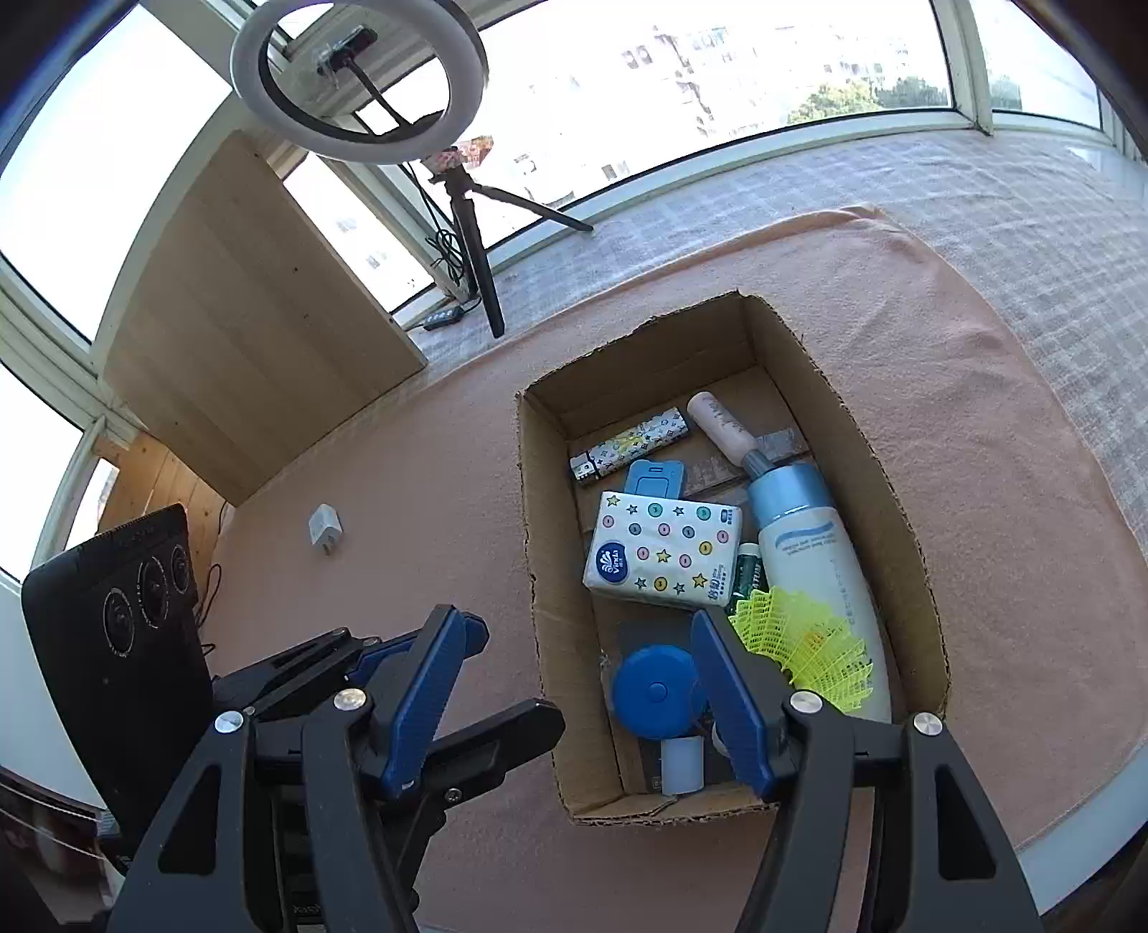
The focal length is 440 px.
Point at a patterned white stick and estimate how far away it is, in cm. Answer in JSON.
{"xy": [632, 449], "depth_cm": 28.2}
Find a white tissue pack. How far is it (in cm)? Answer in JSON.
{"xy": [664, 550], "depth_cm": 21.7}
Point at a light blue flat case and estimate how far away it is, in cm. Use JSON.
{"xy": [654, 481], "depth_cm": 27.0}
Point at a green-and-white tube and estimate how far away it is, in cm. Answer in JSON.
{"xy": [747, 575], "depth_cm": 20.9}
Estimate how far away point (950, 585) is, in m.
0.168
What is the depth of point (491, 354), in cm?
44.5
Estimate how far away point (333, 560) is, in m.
0.426
